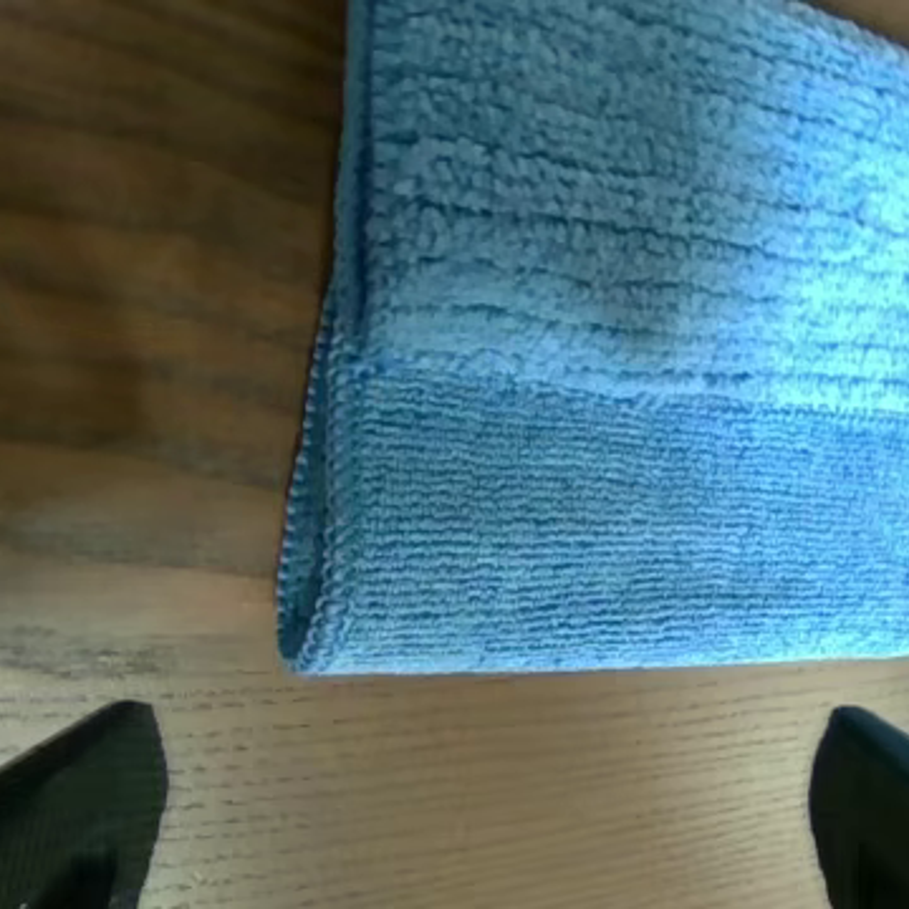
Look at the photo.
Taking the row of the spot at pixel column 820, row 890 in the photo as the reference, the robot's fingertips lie above it.
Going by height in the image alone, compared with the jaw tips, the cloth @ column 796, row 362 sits higher.
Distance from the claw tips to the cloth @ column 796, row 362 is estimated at 4 in.
